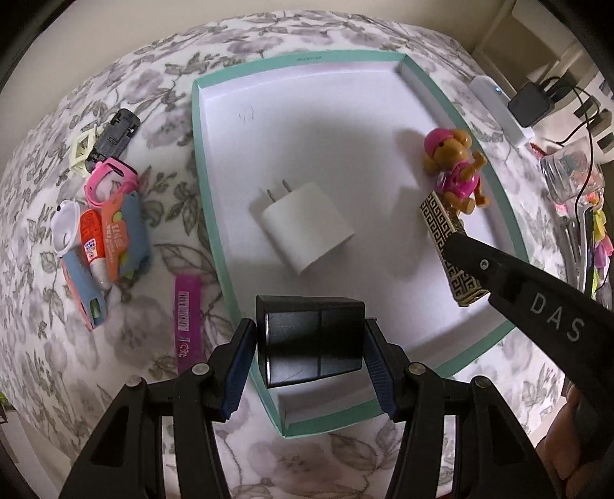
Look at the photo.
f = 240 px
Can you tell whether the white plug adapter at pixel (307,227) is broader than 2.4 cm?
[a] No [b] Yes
[b] Yes
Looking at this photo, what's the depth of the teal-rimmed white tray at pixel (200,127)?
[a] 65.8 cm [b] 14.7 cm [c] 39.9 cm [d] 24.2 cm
[b] 14.7 cm
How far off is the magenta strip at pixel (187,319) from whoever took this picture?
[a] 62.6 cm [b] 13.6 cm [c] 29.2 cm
[b] 13.6 cm
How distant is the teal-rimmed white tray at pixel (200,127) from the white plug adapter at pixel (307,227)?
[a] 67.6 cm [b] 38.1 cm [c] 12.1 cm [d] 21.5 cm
[c] 12.1 cm
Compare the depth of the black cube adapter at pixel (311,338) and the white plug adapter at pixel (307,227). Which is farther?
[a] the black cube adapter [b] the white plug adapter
[b] the white plug adapter
